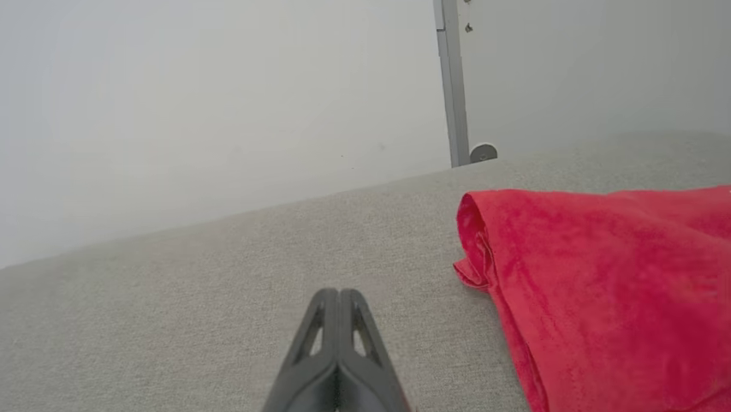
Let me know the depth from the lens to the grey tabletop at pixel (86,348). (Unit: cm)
About 30.1 centimeters.

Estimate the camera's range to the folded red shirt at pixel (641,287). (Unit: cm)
About 20.8 centimeters.

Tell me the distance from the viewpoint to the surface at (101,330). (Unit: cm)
About 31.7 centimeters.

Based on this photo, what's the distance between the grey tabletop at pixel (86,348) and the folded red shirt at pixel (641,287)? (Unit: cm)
About 36.8 centimeters.

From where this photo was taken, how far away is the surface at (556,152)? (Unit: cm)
About 42.8 centimeters.

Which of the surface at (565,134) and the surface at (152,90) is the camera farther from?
The surface at (565,134).

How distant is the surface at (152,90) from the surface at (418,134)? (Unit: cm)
About 41.1 centimeters.

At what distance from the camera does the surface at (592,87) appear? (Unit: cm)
About 71.3 centimeters.

